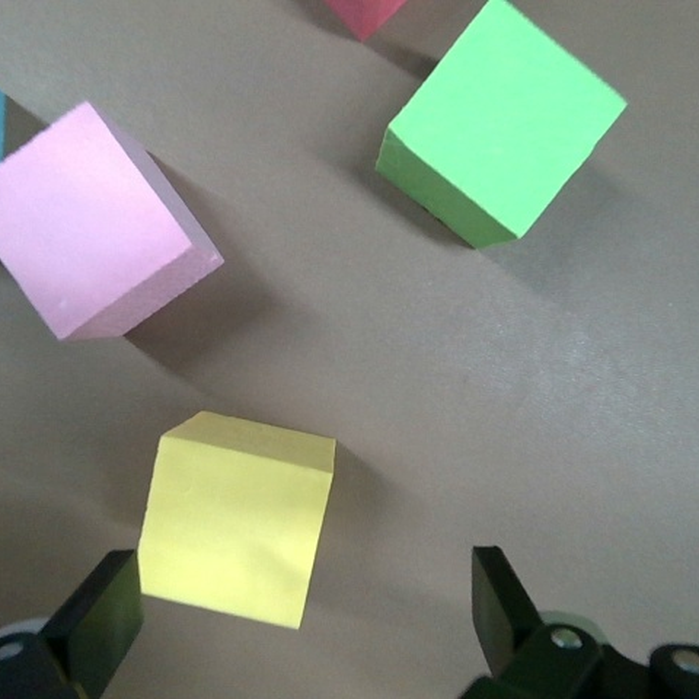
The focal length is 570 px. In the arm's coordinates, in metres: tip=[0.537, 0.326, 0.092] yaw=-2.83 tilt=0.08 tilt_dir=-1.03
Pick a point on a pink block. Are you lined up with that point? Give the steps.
Pink block: pixel (80, 214)
Where the gripper would land: (314, 514)
Error right in the picture ≈ -0.080 m
Error up in the picture ≈ 0.107 m
Picture right, in the arm's axes = (cos(yaw), sin(yaw)) = (cos(-2.83), sin(-2.83)) = (-0.952, -0.307)
Picture up, in the arm's axes = (-sin(yaw), cos(yaw)) = (0.307, -0.952)
Move = error right * picture right + error up * picture up = -0.080 * (-0.952, -0.307) + 0.107 * (0.307, -0.952) = (0.109, -0.077) m
New position = tip + move = (0.537, 0.326) + (0.109, -0.077) = (0.646, 0.249) m
Distance to move = sqrt(0.109^2 + (-0.077)^2) = 0.133 m
Lined up (within 0.02 m)? 0.133 >= 0.02, so no
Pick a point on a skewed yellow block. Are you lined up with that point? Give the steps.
Skewed yellow block: pixel (239, 491)
Where the gripper would land: (314, 514)
Error right in the picture ≈ -0.027 m
Error up in the picture ≈ 0.009 m
Picture right, in the arm's axes = (cos(yaw), sin(yaw)) = (cos(-2.83), sin(-2.83)) = (-0.952, -0.307)
Picture up, in the arm's axes = (-sin(yaw), cos(yaw)) = (0.307, -0.952)
Move = error right * picture right + error up * picture up = -0.027 * (-0.952, -0.307) + 0.009 * (0.307, -0.952) = (0.028, 0.000) m
New position = tip + move = (0.537, 0.326) + (0.028, 0.000) = (0.565, 0.326) m
Distance to move = sqrt(0.028^2 + 0.000^2) = 0.028 m
Lined up (within 0.02 m)? 0.028 >= 0.02, so no
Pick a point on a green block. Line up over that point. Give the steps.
Green block: pixel (510, 112)
Where the gripper would land: (314, 514)
Error right in the picture ≈ 0.070 m
Error up in the picture ≈ 0.140 m
Picture right, in the arm's axes = (cos(yaw), sin(yaw)) = (cos(-2.83), sin(-2.83)) = (-0.952, -0.307)
Picture up, in the arm's axes = (-sin(yaw), cos(yaw)) = (0.307, -0.952)
Move = error right * picture right + error up * picture up = 0.070 * (-0.952, -0.307) + 0.140 * (0.307, -0.952) = (-0.024, -0.155) m
New position = tip + move = (0.537, 0.326) + (-0.024, -0.155) = (0.513, 0.171) m
Distance to move = sqrt((-0.024)^2 + (-0.155)^2) = 0.157 m
Lined up before moving (within 0.02 m)? 0.157 >= 0.02, so no
